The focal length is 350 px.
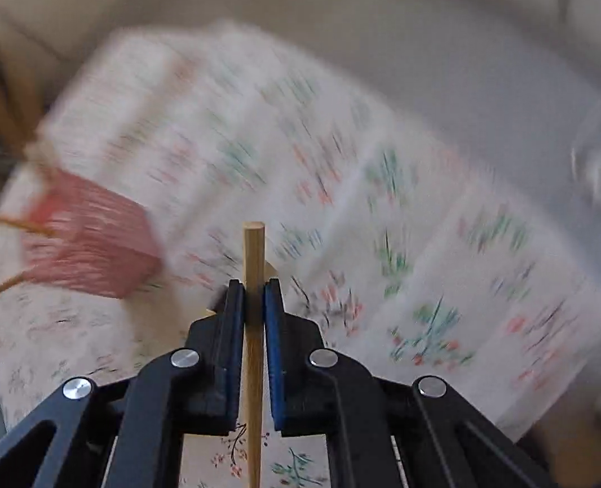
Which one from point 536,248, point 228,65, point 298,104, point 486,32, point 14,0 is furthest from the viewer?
point 14,0

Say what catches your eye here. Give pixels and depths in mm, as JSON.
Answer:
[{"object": "paler chopstick", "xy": [253, 358], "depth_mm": 124}]

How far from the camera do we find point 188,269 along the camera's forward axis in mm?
278

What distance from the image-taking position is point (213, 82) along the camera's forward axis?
328 millimetres

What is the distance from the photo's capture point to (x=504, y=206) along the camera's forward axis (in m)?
0.207

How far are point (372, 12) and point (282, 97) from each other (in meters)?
0.507

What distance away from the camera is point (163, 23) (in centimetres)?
87.9

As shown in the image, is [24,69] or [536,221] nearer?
[536,221]

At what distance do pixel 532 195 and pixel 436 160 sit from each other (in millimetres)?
322

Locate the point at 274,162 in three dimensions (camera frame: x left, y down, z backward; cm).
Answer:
(2.0, -6.6, -27.4)

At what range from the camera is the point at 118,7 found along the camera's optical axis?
0.856 metres

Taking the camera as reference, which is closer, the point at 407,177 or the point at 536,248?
the point at 536,248

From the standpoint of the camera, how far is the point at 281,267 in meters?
0.250

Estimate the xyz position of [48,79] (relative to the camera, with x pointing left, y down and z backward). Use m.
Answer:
(0.875, -0.565, -0.881)

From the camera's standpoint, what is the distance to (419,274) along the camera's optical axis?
21.6 cm

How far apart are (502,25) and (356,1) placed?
327 millimetres

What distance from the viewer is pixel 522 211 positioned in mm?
205

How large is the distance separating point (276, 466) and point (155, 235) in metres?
0.222
